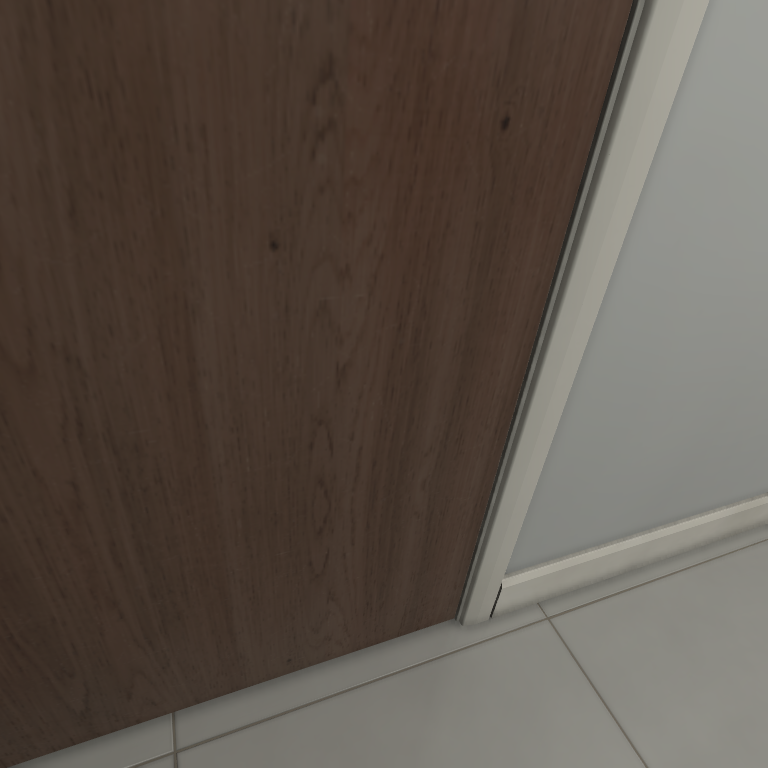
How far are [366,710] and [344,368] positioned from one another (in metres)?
0.551

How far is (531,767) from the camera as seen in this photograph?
707 mm

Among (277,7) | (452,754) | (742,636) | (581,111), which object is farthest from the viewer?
(742,636)

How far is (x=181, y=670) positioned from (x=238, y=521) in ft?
0.893

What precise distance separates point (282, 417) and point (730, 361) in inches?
24.78

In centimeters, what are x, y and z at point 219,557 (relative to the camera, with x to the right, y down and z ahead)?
(-18.2, 19.2, 57.3)

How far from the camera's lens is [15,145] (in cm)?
30.7

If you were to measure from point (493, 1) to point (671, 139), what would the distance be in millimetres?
225

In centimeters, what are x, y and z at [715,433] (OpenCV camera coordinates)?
(53.2, 7.9, 82.9)

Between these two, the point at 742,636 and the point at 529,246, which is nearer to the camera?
the point at 529,246

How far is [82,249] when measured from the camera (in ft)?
1.153

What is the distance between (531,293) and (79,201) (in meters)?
0.394

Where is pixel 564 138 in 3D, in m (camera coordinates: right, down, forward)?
(0.152, -0.207, 0.437)

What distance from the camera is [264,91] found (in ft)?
1.109

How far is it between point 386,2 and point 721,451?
2.828 ft

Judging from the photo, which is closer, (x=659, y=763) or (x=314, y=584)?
(x=314, y=584)

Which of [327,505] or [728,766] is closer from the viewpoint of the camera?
[327,505]

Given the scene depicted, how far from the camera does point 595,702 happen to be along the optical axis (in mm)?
784

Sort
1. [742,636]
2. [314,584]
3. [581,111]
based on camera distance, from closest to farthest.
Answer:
[581,111], [314,584], [742,636]

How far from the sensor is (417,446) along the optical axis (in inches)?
23.18

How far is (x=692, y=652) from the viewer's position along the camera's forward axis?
0.864 meters

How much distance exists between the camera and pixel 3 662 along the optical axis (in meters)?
0.543

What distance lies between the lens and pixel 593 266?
0.510 metres
